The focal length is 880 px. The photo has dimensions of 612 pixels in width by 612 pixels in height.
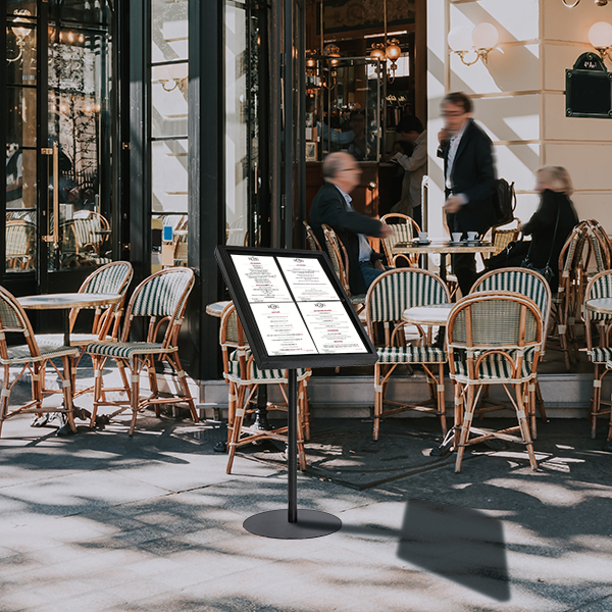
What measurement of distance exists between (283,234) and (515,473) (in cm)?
225

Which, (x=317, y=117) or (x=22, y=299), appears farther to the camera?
(x=317, y=117)

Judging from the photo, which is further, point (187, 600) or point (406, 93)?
point (406, 93)

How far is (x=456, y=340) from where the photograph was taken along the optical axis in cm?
484

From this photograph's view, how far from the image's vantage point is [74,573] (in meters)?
3.27

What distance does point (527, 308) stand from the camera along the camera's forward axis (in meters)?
4.77

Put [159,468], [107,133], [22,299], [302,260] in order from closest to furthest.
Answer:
[302,260]
[159,468]
[22,299]
[107,133]

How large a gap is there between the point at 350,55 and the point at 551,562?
1322cm

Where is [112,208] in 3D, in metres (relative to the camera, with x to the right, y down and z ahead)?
(-1.97, -0.99, 8.94)

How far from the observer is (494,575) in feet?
10.7

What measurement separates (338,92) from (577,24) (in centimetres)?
472

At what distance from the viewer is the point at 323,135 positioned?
12305mm

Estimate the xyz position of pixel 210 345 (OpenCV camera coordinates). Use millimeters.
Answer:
(-666, 274, 6137)

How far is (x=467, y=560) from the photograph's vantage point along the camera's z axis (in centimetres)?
341

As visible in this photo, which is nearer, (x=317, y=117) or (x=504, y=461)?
(x=504, y=461)

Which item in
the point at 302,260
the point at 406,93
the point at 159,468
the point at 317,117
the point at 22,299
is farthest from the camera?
the point at 406,93

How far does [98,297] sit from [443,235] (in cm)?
414

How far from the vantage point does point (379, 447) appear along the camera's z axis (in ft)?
17.3

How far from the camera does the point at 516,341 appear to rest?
4727mm

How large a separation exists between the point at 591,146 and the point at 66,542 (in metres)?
6.79

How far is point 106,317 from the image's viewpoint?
625cm

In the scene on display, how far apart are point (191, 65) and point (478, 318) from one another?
275 cm

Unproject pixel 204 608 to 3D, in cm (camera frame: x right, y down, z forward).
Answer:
(-34, 102, 296)
